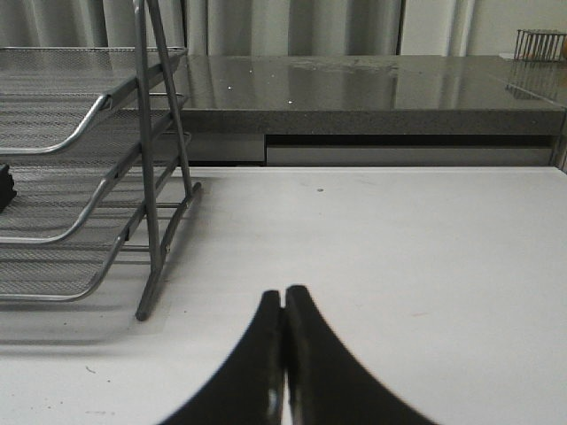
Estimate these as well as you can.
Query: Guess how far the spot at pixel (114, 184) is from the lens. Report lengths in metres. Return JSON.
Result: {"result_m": 0.349}
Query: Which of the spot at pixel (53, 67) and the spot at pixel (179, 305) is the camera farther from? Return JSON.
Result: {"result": "spot at pixel (53, 67)"}
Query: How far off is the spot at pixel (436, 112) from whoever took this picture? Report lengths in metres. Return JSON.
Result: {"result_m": 0.651}
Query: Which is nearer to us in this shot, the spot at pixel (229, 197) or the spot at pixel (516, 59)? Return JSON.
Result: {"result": "spot at pixel (229, 197)"}
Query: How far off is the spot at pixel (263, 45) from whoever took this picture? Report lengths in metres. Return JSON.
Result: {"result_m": 1.250}
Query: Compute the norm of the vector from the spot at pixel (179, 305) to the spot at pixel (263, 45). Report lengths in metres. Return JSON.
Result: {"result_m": 1.006}
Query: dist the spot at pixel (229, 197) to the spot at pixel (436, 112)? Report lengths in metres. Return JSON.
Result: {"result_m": 0.330}
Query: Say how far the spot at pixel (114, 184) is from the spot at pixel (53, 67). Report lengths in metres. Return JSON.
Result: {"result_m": 0.340}
